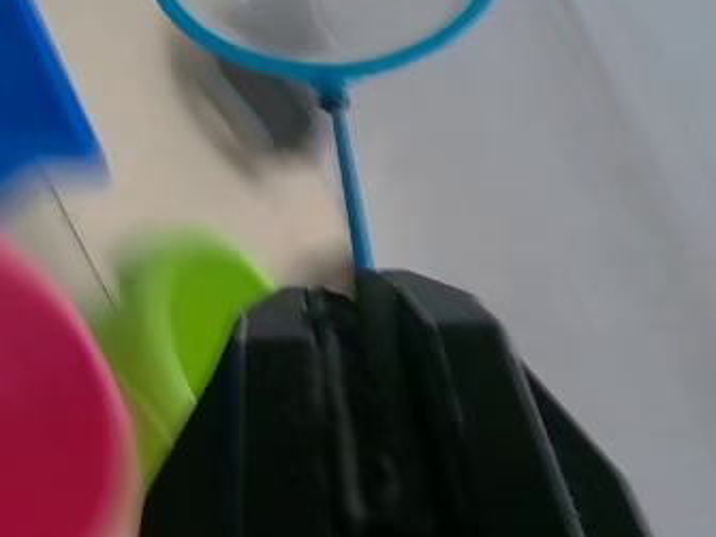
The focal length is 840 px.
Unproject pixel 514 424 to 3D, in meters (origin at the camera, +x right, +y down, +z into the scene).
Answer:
(0.012, 0.012, 0.067)

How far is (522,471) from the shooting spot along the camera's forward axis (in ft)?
0.210

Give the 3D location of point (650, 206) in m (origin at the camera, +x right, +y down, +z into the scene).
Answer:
(0.245, -0.052, 0.736)

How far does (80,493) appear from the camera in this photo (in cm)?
23.0

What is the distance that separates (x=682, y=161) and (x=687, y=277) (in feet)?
0.341

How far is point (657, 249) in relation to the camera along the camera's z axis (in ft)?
2.432

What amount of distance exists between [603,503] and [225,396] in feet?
0.100

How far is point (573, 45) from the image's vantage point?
0.722m

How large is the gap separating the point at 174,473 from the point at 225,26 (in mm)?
127

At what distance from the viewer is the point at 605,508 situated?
64 mm

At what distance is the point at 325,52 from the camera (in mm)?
168

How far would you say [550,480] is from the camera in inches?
2.53

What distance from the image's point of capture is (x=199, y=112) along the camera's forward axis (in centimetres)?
56.9

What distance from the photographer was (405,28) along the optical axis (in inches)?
6.73

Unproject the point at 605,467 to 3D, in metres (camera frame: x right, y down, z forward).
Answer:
(0.019, 0.016, 0.067)
